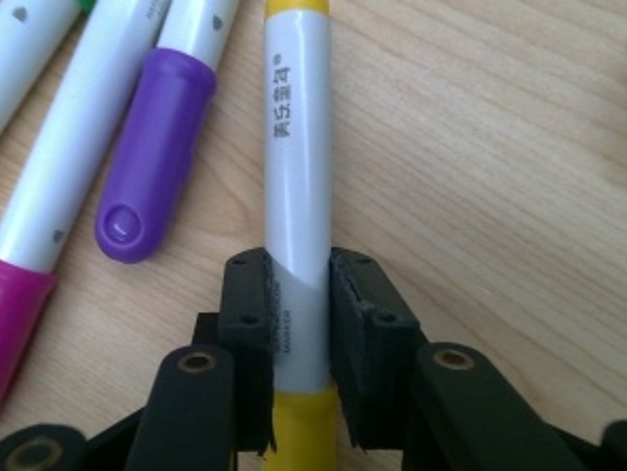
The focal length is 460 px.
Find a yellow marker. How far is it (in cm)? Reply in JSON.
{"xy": [300, 467], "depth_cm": 8.4}
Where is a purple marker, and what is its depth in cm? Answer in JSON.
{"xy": [176, 83], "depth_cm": 9.9}
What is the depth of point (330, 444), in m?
0.09
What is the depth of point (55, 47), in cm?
10.9
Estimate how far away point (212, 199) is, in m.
0.11
